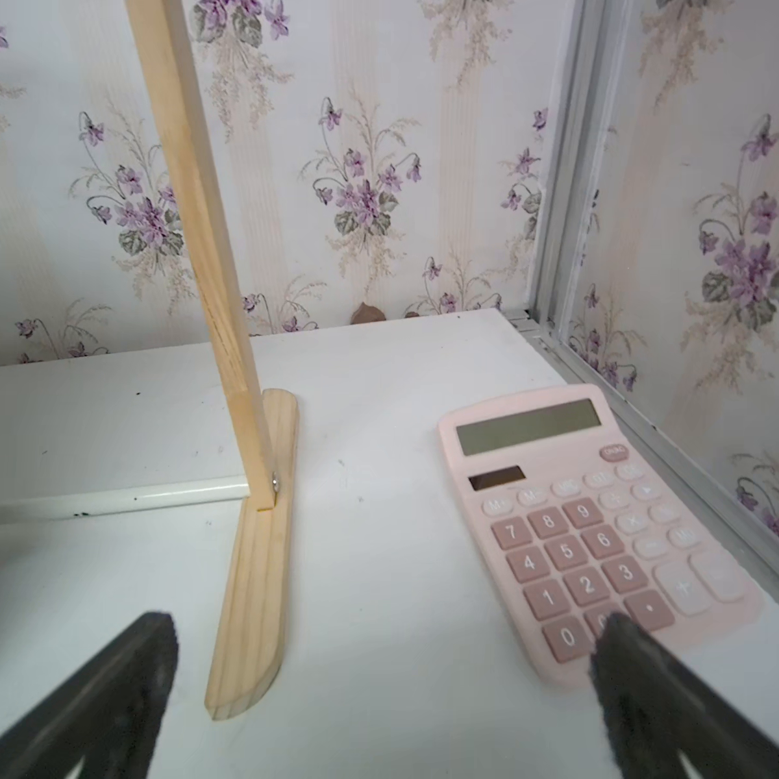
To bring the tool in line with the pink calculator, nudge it right.
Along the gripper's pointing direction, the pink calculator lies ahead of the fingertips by 4.0 inches.
